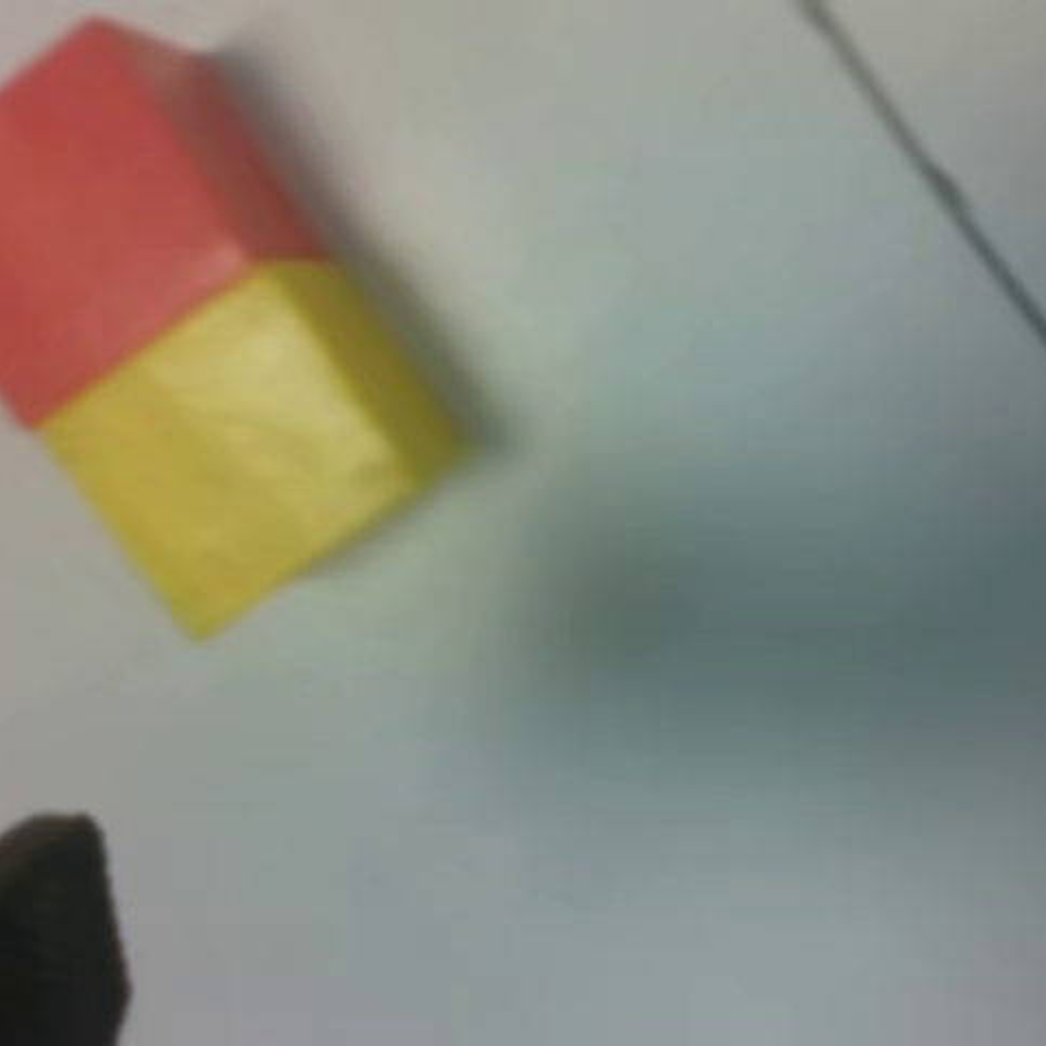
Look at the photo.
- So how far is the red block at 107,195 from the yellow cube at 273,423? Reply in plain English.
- It's about 3 cm.
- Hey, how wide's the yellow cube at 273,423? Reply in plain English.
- Probably around 5 cm.
